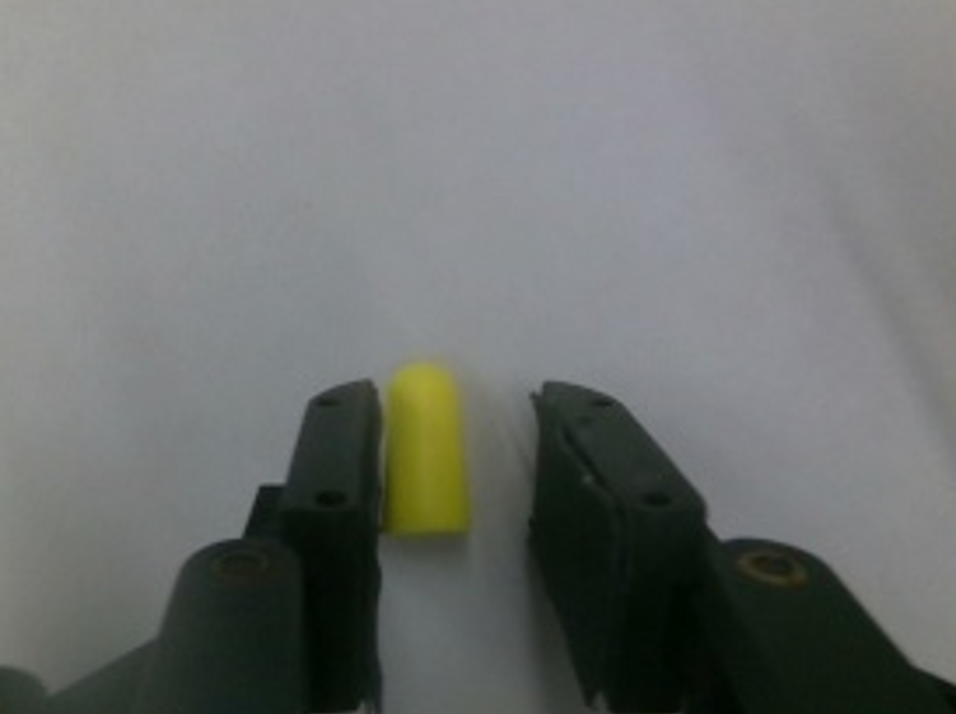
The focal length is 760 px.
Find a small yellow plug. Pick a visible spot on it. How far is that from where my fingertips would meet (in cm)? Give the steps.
Where the fingertips would meet: pixel (451, 442), depth ≈ 11.2 cm
Small yellow plug: pixel (421, 453), depth ≈ 9.7 cm
Forward = object depth − fingertip depth = 9.7 − 11.2 = -1.5 cm
Right of the fingertips ≈ -0.5 cm
Down from the fingertips ≈ 0.1 cm
Total distance = √(forward² + right² + down²) = √((-1.5)² + (-0.5)² + 0.1²) = 1.6 cm
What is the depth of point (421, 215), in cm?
12.1
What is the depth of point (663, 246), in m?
0.117
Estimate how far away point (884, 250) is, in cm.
11.4
